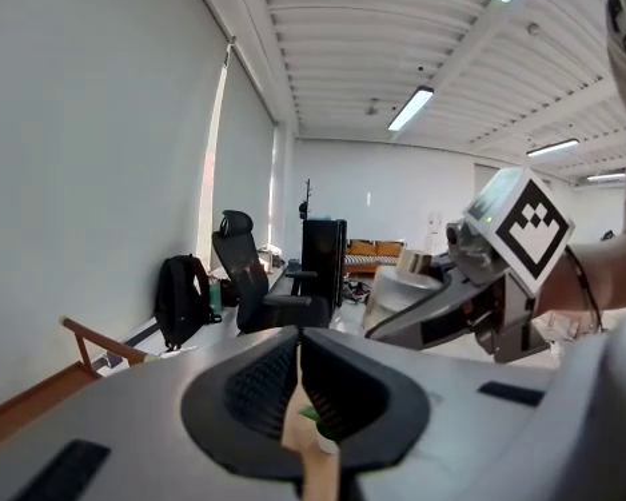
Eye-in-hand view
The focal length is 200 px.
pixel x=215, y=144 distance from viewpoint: 131.1 cm
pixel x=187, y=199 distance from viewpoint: 115.3 cm
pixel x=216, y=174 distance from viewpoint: 141.8 cm
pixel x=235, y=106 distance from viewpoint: 152.2 cm
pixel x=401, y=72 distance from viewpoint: 187.3 cm
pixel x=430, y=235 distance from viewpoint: 395.5 cm
